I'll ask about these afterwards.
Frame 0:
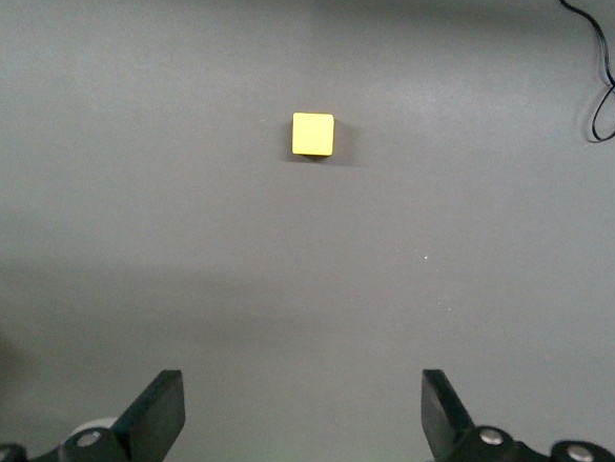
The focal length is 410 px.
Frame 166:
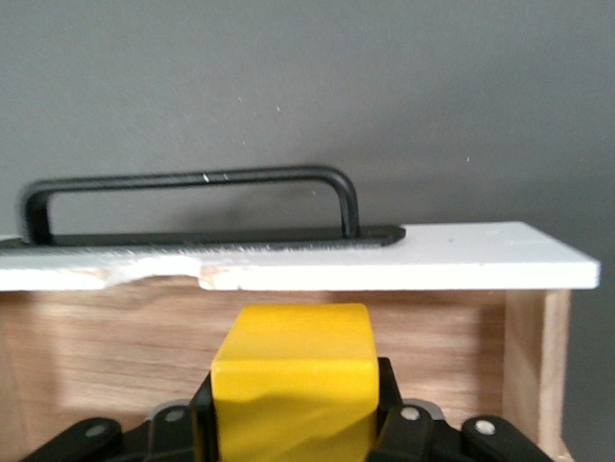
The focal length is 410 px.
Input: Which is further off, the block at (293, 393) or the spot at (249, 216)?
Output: the spot at (249, 216)
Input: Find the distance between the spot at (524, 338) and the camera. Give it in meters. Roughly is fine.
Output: 0.18 metres
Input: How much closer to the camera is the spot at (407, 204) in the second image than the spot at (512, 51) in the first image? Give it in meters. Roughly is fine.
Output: 0.20 metres
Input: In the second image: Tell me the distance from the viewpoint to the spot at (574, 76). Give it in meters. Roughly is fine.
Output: 0.28 metres
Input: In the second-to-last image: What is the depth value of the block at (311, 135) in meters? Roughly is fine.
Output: 0.51 metres
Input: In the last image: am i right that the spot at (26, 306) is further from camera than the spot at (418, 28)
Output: no
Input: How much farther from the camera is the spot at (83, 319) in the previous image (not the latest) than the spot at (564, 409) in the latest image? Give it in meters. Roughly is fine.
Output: 0.31 metres
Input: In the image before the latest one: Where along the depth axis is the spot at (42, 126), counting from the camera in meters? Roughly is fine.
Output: 0.60 metres
